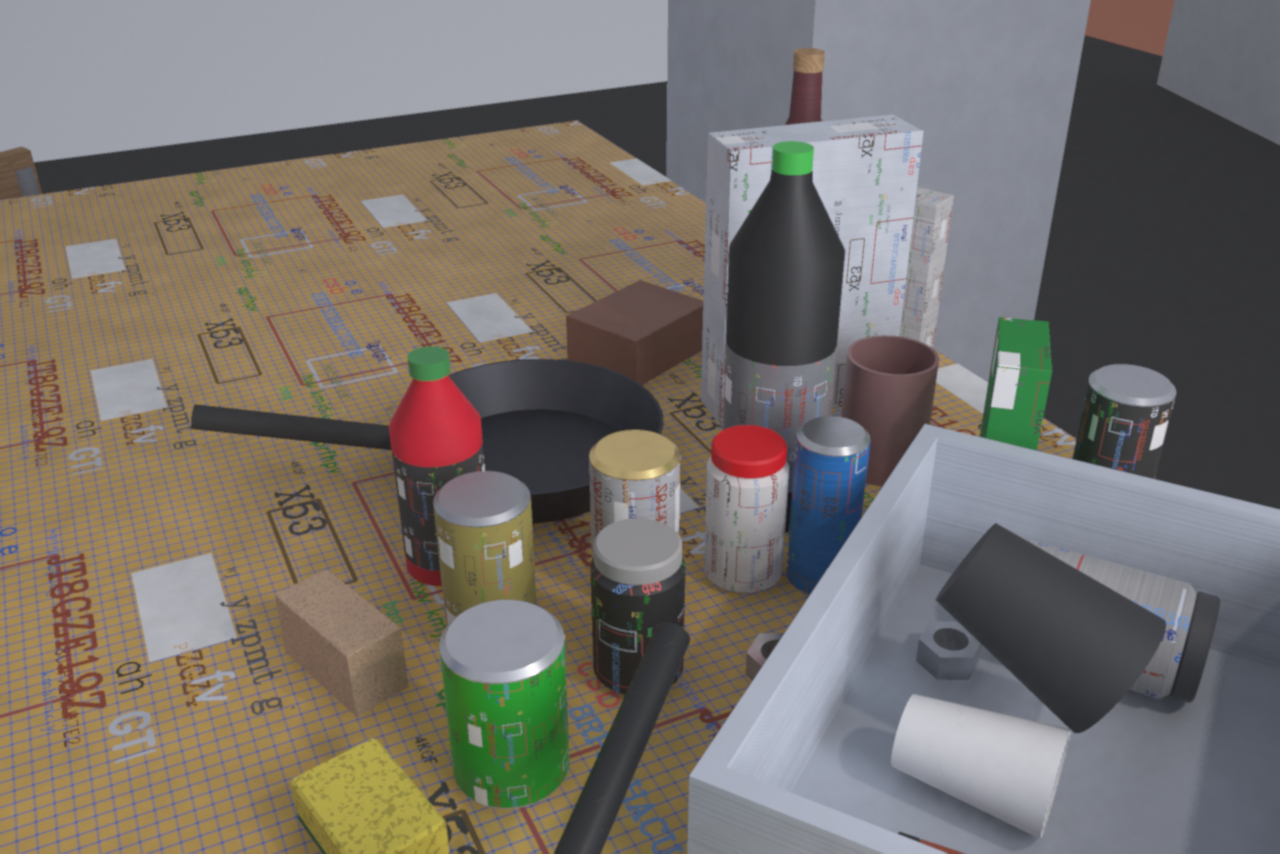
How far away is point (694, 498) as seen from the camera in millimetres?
1038

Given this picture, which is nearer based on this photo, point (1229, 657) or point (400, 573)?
point (1229, 657)

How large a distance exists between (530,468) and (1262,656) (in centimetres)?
59.4

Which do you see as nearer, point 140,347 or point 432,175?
point 140,347

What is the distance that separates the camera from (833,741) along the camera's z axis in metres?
0.79

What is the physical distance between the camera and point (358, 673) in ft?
2.61

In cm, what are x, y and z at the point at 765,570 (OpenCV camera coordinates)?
(9.5, 10.8, 91.0)

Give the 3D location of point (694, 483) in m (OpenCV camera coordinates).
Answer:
(0.048, 0.050, 1.059)

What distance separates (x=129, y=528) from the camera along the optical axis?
1002mm

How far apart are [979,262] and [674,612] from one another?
1760 millimetres

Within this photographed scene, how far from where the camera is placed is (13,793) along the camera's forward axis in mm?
753

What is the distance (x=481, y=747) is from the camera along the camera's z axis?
71.3 centimetres

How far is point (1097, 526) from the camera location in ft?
2.83

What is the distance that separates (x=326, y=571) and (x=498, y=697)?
0.751ft

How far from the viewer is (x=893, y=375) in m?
1.00

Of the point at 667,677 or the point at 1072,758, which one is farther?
the point at 1072,758

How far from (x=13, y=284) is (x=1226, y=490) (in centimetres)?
235.8
